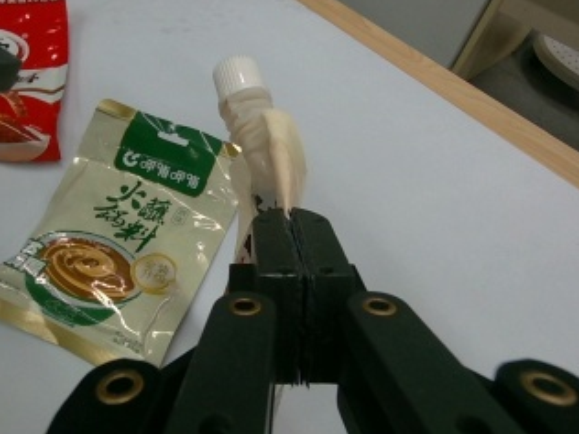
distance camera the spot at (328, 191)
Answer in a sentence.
Measured from the camera, the spot at (328, 191) is 12.6 inches away.
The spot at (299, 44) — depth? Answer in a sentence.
The z-distance from the camera to the spot at (299, 44) is 17.4 inches.
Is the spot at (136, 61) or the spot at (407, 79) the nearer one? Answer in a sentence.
Between the spot at (136, 61) and the spot at (407, 79), the one closer to the camera is the spot at (136, 61).
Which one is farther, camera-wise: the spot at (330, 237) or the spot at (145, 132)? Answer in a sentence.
Comparing the spot at (145, 132) and the spot at (330, 237), the more distant object is the spot at (145, 132).
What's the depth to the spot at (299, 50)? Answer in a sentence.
Relative to the camera, the spot at (299, 50) sits at a depth of 17.2 inches.
